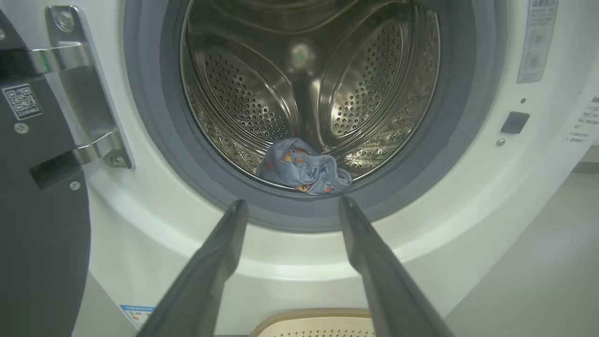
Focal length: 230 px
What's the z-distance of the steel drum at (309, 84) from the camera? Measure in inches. About 21.5 inches.
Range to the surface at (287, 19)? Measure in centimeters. 46.2 centimeters.
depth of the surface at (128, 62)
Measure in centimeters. About 18.6 centimeters from the camera.
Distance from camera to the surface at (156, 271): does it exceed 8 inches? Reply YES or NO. YES
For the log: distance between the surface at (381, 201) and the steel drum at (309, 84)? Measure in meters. It's about 0.373 meters.
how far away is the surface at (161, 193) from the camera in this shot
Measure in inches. Around 10.5 inches.
